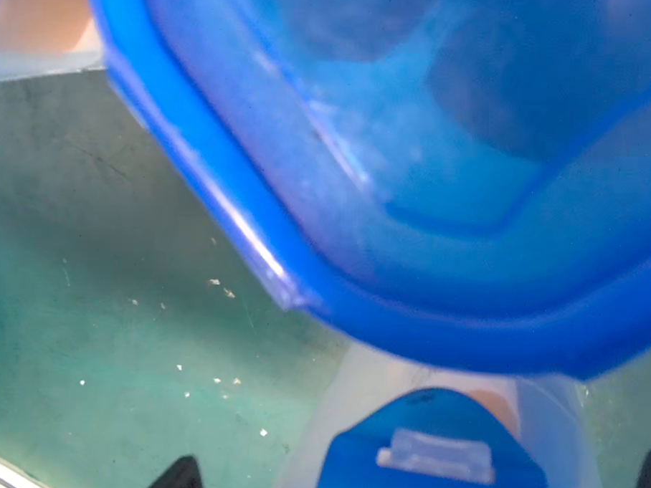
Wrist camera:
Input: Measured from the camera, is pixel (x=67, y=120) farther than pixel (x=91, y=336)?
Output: no
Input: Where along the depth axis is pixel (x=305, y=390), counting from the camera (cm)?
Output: 26.1
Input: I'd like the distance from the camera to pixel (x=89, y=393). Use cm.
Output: 32.4
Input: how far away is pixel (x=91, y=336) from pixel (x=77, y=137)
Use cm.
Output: 10.9
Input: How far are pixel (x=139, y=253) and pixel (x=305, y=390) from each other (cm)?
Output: 10.9
